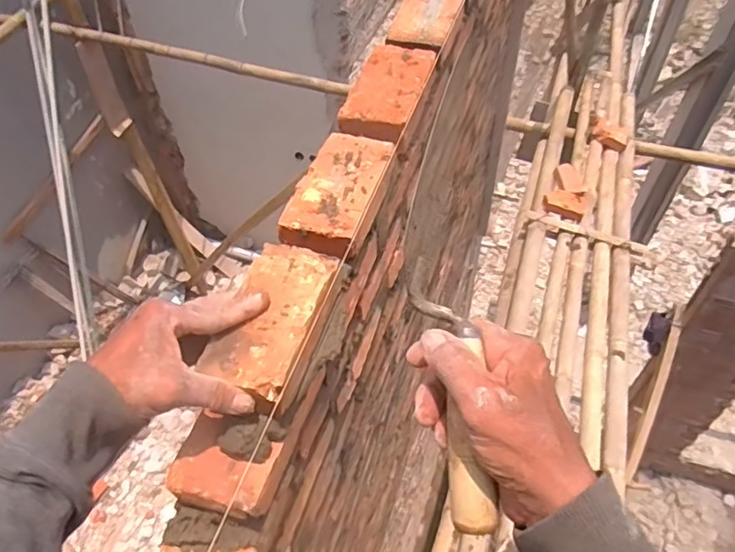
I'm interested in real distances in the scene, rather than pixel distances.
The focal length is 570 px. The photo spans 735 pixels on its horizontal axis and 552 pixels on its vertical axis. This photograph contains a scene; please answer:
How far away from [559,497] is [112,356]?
29.9 cm

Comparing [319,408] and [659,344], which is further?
[659,344]

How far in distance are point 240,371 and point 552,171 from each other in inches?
63.98

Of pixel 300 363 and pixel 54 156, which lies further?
pixel 54 156

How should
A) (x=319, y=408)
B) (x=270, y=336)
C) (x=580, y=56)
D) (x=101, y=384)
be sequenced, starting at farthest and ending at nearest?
(x=580, y=56), (x=319, y=408), (x=270, y=336), (x=101, y=384)

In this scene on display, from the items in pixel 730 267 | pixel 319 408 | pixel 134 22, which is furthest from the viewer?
pixel 134 22

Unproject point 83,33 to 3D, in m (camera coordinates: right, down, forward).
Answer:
(-1.133, -0.967, 2.268)

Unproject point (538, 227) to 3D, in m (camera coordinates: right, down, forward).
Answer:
(0.514, -0.147, 1.708)

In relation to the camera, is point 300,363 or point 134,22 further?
point 134,22

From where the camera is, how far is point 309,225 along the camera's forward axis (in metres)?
0.529

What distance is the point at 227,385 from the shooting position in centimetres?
42.2

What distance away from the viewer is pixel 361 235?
1.770 ft

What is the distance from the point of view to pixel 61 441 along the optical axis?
1.207 feet

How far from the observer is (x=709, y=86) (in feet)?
6.887

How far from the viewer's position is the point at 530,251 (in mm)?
1663

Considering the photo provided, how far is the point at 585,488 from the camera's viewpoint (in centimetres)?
29.5

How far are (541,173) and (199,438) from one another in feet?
5.333

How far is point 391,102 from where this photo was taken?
0.643 m

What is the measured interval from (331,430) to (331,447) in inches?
1.22

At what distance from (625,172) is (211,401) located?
5.608ft

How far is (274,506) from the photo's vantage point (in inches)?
18.88

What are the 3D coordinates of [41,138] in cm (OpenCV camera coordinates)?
(-142.1, -60.1, 247.4)

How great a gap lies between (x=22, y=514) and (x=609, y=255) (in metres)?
1.638
